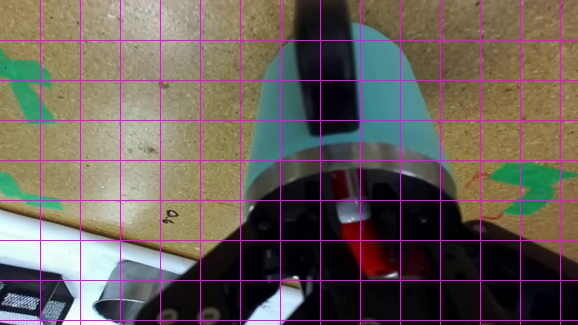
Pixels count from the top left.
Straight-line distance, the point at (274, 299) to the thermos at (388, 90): thirty-nine centimetres.
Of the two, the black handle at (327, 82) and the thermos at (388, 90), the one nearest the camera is the black handle.
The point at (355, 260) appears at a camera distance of nine centimetres.
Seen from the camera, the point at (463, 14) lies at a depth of eighteen centimetres.
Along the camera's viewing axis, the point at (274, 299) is forty-six centimetres out.
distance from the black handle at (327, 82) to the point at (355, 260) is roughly six centimetres
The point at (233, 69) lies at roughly twenty-one centimetres from the camera.
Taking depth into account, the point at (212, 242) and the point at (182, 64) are twenty-two centimetres apart.
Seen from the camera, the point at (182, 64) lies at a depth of twenty-one centimetres.
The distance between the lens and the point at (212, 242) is thirty-eight centimetres.
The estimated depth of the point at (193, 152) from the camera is twenty-seven centimetres.
